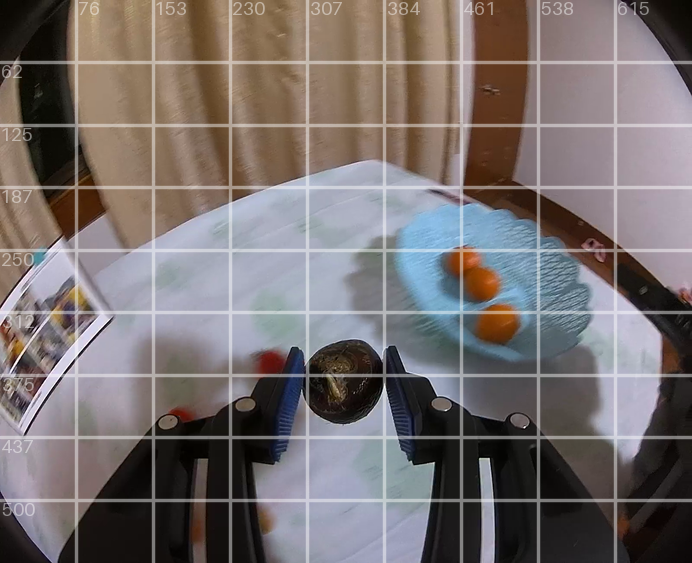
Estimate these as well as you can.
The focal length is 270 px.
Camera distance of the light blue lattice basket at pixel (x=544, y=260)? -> The distance between the camera and the light blue lattice basket at pixel (x=544, y=260) comes out to 25.0 centimetres.
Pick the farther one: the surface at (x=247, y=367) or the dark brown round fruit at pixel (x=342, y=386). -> Given the surface at (x=247, y=367) and the dark brown round fruit at pixel (x=342, y=386), the farther one from the lens is the surface at (x=247, y=367).
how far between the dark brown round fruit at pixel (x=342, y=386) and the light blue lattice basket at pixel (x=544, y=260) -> The actual distance between the dark brown round fruit at pixel (x=342, y=386) and the light blue lattice basket at pixel (x=544, y=260) is close to 29.0 centimetres.
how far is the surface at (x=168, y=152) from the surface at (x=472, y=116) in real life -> The distance separating the surface at (x=472, y=116) and the surface at (x=168, y=152) is roughly 143.6 centimetres.
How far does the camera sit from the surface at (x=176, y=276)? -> The surface at (x=176, y=276) has a depth from the camera of 31.5 centimetres.
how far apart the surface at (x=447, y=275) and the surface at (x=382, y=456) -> Straight-line distance, the surface at (x=447, y=275) to the surface at (x=382, y=456): 19.8 centimetres.
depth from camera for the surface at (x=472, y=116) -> Measured from the camera, the surface at (x=472, y=116) is 111.9 centimetres away.
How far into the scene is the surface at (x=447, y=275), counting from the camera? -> By my estimate, the surface at (x=447, y=275) is 27.9 centimetres from the camera.
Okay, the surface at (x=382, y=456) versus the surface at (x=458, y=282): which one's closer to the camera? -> Looking at the surface at (x=382, y=456) and the surface at (x=458, y=282), the camera sits closer to the surface at (x=382, y=456).
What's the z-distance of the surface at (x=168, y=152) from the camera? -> From the viewpoint of this photo, the surface at (x=168, y=152) is 41.4 centimetres away.
